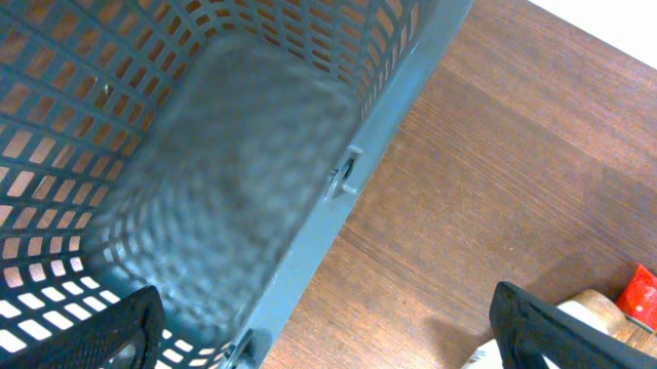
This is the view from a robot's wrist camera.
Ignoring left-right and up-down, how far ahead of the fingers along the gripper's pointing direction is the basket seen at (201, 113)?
About 35.1 centimetres.
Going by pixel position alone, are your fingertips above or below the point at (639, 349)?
Above.
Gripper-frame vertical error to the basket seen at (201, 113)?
Down 3.2 centimetres.
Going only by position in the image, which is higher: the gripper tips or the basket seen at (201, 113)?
The basket seen at (201, 113).
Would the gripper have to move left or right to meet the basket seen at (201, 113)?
Left.
